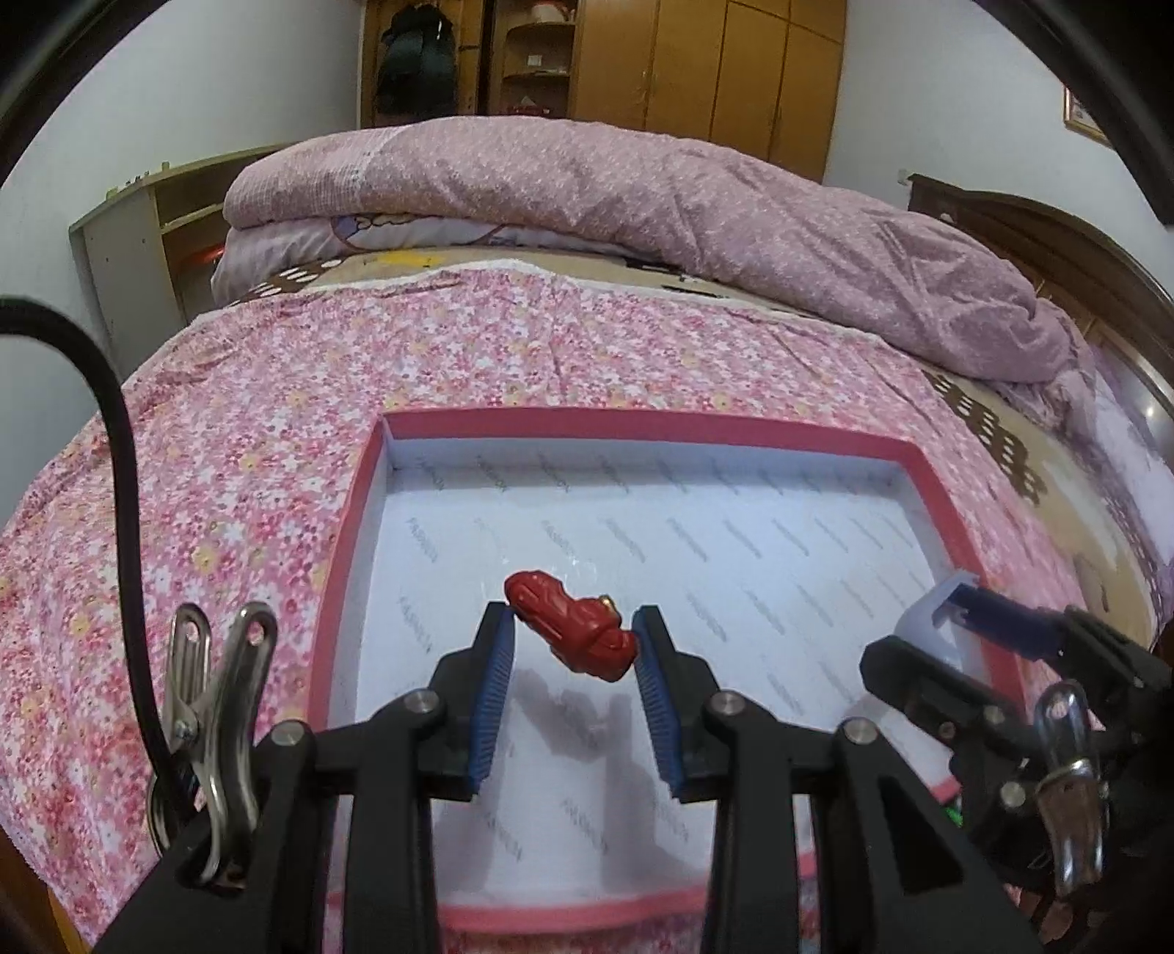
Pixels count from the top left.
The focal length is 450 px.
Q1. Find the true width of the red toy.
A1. about 0.7 inches

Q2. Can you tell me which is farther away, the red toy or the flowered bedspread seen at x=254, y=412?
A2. the flowered bedspread

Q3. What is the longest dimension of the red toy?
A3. about 1.5 inches

